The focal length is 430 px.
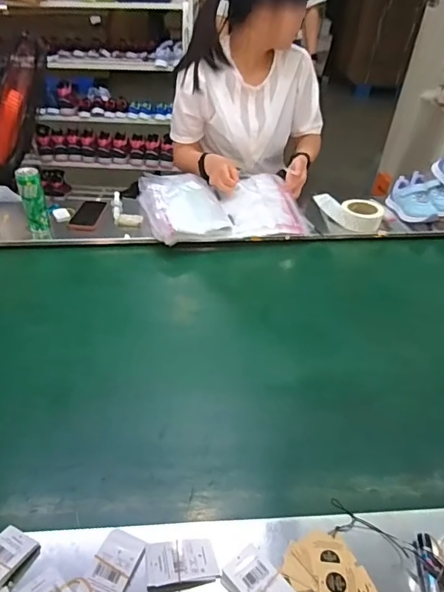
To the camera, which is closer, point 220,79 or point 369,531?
point 369,531

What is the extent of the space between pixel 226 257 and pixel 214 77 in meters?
0.535

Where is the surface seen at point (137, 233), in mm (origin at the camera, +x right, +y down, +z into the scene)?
(-219, -150, 1122)

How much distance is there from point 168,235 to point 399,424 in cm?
66.6

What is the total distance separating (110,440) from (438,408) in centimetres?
52.8

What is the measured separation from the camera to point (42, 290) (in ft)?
3.113

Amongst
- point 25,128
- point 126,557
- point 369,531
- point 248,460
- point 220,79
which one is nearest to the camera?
point 126,557

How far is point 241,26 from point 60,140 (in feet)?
4.662

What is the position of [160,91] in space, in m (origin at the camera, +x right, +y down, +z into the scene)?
(-0.305, -0.950, 2.226)

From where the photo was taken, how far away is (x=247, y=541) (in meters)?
0.480

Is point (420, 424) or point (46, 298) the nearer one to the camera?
point (420, 424)

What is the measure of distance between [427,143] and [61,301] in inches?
50.45

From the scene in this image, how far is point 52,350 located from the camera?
0.782 m

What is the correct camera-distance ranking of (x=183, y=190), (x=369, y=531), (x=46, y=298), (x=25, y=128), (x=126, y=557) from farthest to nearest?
1. (x=25, y=128)
2. (x=183, y=190)
3. (x=46, y=298)
4. (x=369, y=531)
5. (x=126, y=557)

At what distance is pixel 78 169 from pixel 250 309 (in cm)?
187.3

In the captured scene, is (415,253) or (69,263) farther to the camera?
(415,253)

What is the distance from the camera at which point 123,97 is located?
2258 mm

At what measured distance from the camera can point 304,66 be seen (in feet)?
4.380

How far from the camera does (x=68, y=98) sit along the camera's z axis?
2255 millimetres

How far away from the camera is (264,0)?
118.7 cm

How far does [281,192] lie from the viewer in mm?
1232

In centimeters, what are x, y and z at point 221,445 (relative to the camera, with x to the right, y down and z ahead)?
(-0.1, 23.6, 64.7)

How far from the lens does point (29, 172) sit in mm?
1056
